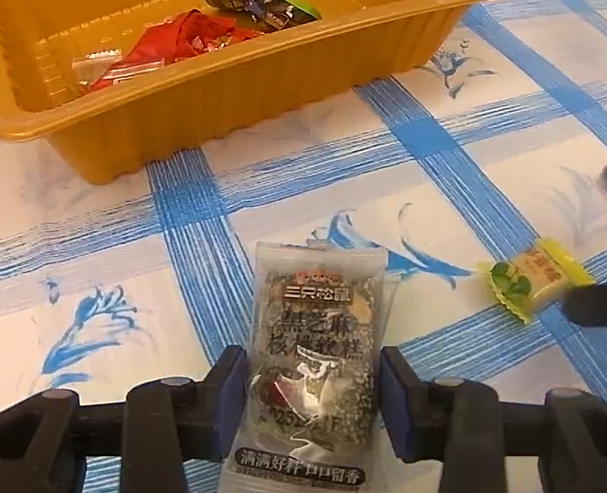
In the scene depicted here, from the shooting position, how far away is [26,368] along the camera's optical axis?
0.180 meters

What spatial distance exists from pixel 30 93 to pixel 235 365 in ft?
0.580

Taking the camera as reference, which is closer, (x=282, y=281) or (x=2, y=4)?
(x=282, y=281)

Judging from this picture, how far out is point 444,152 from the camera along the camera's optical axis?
0.259 metres

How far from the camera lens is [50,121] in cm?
17.3

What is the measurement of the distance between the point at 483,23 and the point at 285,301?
29.4 cm

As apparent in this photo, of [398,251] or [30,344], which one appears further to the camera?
[398,251]

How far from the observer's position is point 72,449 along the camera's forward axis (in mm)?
82

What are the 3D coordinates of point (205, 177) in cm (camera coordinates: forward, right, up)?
(24.5, -4.5, 3.2)

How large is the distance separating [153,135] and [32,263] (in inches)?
3.04

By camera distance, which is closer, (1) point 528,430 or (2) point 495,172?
(1) point 528,430

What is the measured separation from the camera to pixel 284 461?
0.438ft

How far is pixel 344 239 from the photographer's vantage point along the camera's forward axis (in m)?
0.223

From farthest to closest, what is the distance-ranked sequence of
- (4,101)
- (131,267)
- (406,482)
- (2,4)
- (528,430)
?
(2,4)
(131,267)
(4,101)
(406,482)
(528,430)

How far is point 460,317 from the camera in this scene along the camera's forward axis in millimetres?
199

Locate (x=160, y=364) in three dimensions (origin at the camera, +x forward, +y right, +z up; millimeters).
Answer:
(185, -51, -42)

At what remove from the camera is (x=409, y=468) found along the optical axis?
160 mm

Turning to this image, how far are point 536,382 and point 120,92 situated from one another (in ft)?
0.605

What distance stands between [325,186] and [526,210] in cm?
9.4

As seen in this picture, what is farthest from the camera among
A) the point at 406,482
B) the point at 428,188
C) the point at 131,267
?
the point at 428,188

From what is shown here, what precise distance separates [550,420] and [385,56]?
0.759ft

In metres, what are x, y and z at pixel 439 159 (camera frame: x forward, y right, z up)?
(0.256, 0.066, 0.042)

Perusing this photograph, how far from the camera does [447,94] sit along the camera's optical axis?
292 millimetres
